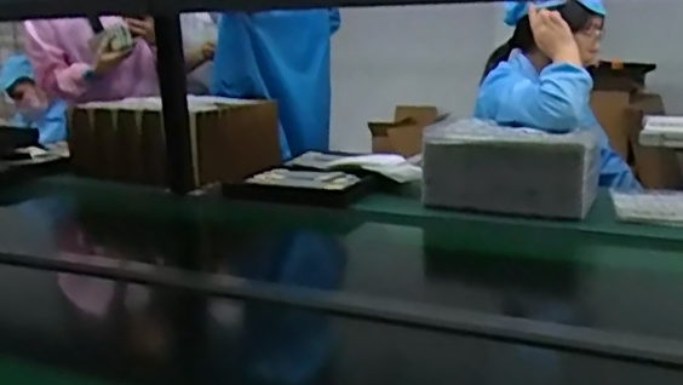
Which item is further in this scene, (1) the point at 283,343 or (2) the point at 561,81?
(1) the point at 283,343

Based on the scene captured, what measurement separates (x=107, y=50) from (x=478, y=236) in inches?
60.77

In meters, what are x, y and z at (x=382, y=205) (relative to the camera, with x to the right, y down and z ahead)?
(0.091, 0.028, 1.526)

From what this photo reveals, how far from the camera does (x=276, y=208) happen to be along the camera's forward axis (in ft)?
5.460

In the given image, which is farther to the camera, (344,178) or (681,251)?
(344,178)

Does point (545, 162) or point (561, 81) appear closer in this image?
point (545, 162)

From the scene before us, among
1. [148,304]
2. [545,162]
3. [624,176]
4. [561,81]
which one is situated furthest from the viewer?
[148,304]

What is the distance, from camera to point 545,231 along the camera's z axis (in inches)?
53.07

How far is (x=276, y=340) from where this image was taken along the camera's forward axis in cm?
189.2

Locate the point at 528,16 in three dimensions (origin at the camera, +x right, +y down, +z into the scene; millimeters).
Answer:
(479, -451, 1748)

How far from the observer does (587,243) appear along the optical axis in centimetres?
134.5

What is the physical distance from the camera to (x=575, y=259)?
1.379 metres

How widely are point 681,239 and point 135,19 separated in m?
1.800

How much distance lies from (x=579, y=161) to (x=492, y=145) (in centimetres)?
16.9

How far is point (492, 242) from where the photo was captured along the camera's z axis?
1.396 metres

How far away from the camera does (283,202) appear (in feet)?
5.415

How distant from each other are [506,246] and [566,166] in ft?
0.677

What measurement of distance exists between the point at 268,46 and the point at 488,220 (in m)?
0.945

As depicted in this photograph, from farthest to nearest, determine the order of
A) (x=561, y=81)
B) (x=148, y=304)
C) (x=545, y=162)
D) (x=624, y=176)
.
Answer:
1. (x=148, y=304)
2. (x=624, y=176)
3. (x=561, y=81)
4. (x=545, y=162)

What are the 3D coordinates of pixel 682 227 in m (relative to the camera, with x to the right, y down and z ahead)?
(0.648, 0.066, 1.298)

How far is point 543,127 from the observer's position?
1427 mm

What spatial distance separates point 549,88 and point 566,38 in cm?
23.5

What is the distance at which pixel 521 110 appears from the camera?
1.581 m
